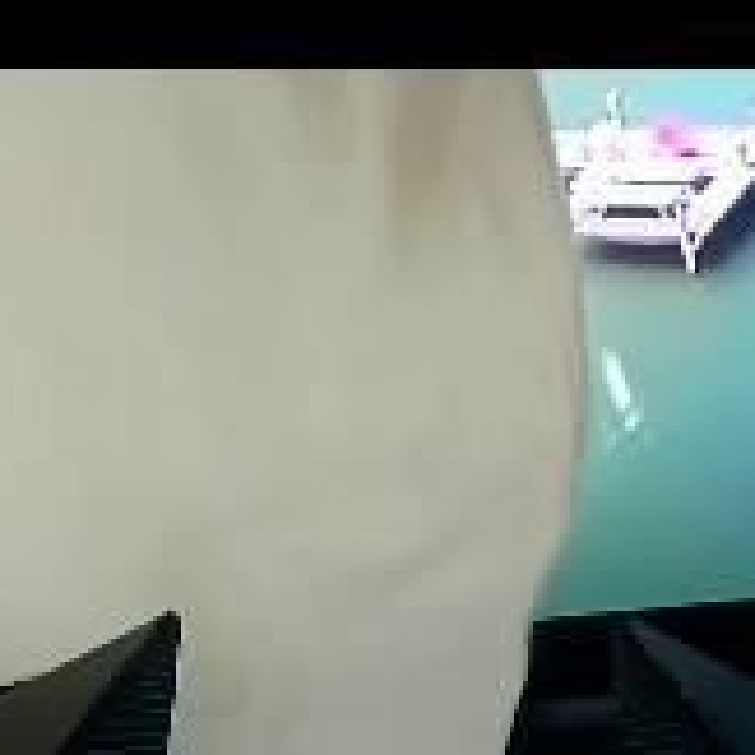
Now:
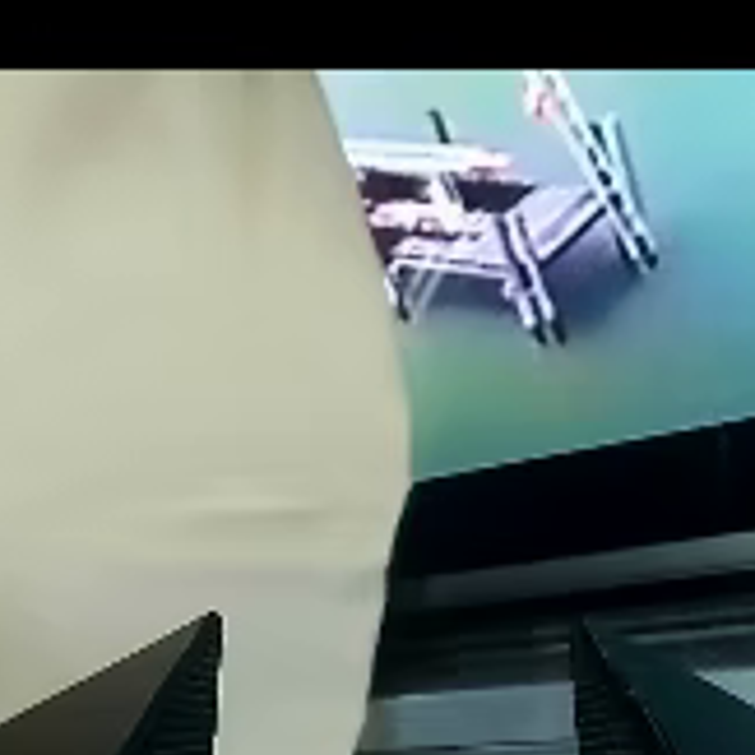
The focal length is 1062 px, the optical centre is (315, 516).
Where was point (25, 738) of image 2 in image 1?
on the gripper
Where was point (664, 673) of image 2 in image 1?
on the gripper
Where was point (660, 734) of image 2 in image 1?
on the gripper
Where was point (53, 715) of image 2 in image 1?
on the gripper
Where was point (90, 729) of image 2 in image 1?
on the gripper
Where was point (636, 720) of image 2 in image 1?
on the gripper
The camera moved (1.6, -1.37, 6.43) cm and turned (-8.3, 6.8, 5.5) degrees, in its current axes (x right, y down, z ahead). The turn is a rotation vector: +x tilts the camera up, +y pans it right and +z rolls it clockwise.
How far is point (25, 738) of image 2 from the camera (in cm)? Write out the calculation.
In image 1: it moves with the camera, so can't triangulate
Depth by eye ≈ 12.7 cm
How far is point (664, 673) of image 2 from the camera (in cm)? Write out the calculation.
In image 1: it moves with the camera, so can't triangulate
Depth by eye ≈ 15.0 cm
